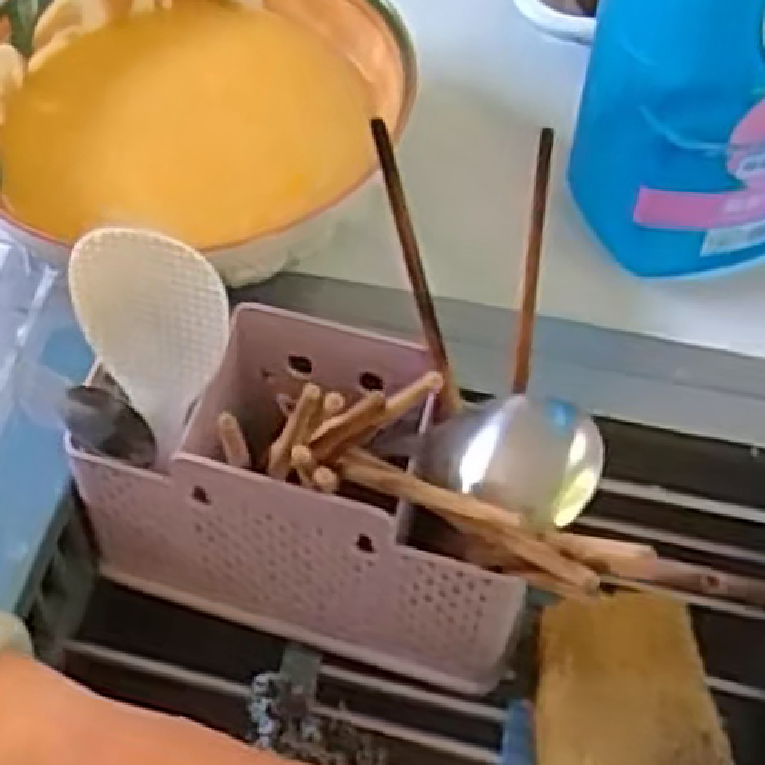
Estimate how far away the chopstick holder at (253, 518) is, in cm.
49.7
